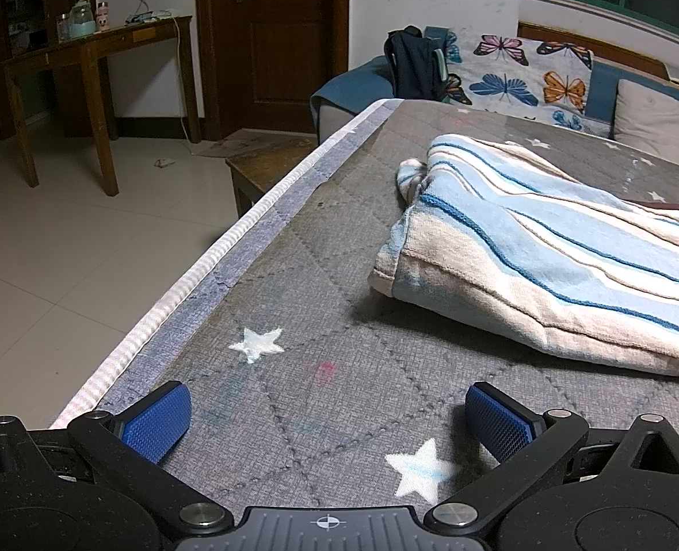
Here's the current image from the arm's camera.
### Estimate, in the real 3D scene, the distance from the surface at [342, 113] to the surface at [347, 333].
[A] 1.24 m
[B] 9.97 m
[C] 4.98 m
[D] 2.49 m
[A] 1.24 m

### Next, the distance between the surface at [47, 77] and the surface at [127, 135].
[A] 1.46 m
[B] 3.15 m
[C] 0.68 m
[D] 0.32 m
[A] 1.46 m

### camera to the surface at [347, 333] distance pls
[A] 0.33 m
[B] 0.21 m
[B] 0.21 m

### Which of these is closer to the viewer: the surface at [47, 77] or the surface at [245, 424]?
[A] the surface at [245, 424]
[B] the surface at [47, 77]
[A] the surface at [245, 424]

### How far does the camera sit from the surface at [127, 135]?
[A] 3.00 m
[B] 0.86 m
[C] 1.97 m
[D] 1.30 m
[A] 3.00 m

### Along the viewing direction, how far away is the surface at [324, 267]?
[A] 0.25 m
[B] 0.12 m
[C] 0.06 m
[D] 0.03 m
[A] 0.25 m

